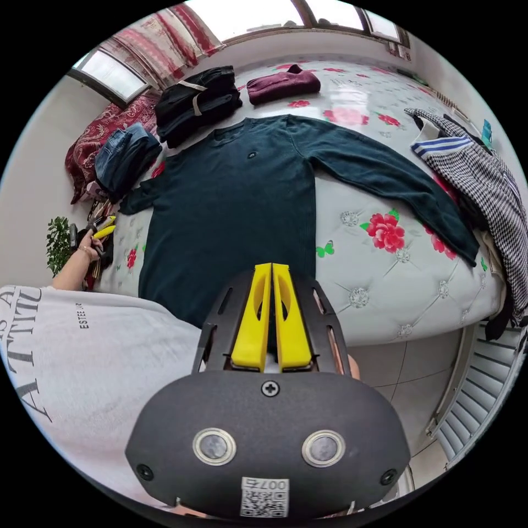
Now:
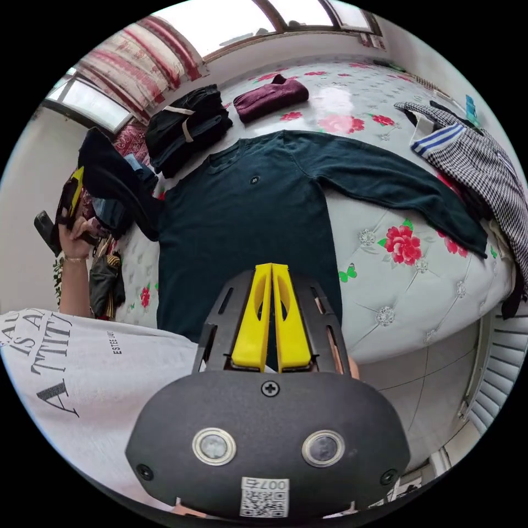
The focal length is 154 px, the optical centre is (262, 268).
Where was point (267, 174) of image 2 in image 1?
[264, 151]
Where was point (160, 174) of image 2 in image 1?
[164, 144]
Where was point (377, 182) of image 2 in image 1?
[368, 171]
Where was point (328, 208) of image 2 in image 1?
[315, 187]
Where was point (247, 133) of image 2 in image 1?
[254, 113]
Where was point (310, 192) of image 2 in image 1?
[301, 170]
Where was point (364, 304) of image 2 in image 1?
[338, 282]
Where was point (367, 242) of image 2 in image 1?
[349, 223]
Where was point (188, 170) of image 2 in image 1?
[192, 142]
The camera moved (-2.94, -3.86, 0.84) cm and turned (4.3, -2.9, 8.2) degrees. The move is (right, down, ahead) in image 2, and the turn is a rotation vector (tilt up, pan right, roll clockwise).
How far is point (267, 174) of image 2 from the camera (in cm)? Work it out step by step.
Same point in image 1: (264, 151)
Lens distortion: too large to triangulate
Estimated depth ≈ 33.9 cm
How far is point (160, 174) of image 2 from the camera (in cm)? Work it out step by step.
Same point in image 1: (164, 144)
Lens distortion: too large to triangulate
Estimated depth ≈ 64.9 cm
